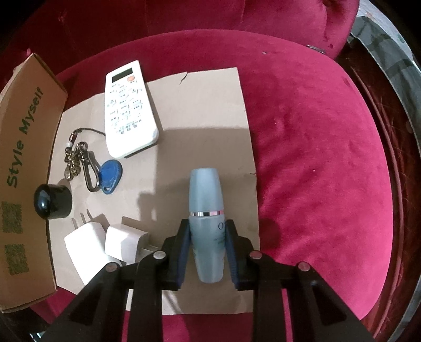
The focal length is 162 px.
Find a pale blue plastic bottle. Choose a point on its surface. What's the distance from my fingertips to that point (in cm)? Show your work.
Where the fingertips would meet: at (209, 227), depth ≈ 12.9 cm
Pale blue plastic bottle: at (206, 224), depth ≈ 10.7 cm
Ahead = object depth − fingertip depth = 10.7 − 12.9 = -2.2 cm
Right of the fingertips ≈ -0.2 cm
Down from the fingertips ≈ -0.8 cm
Total distance = √(ahead² + right² + down²) = √((-2.2)² + (-0.2)² + (-0.8)²) = 2.3 cm
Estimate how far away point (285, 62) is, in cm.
17.1
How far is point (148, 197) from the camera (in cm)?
13.2
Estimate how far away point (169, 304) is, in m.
0.11
